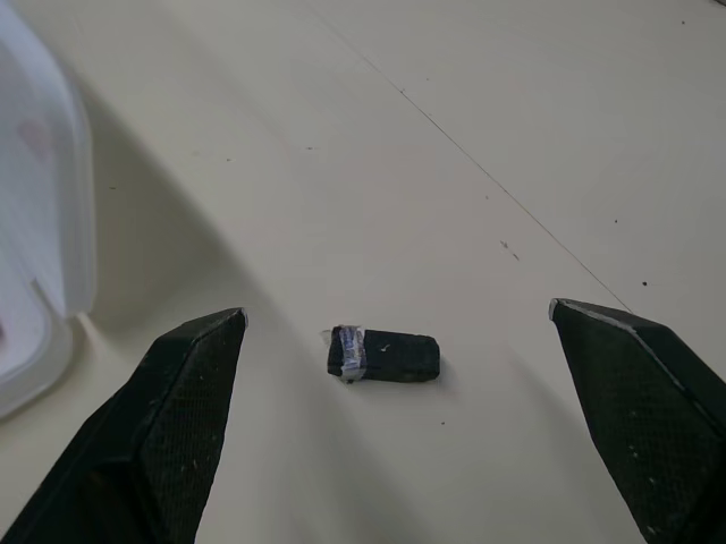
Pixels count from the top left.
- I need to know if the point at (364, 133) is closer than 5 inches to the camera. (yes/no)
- No
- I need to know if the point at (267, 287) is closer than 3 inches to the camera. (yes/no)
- No
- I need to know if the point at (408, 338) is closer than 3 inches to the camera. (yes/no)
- No
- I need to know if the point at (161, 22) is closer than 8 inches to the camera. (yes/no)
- No
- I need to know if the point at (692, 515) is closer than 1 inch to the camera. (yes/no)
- No
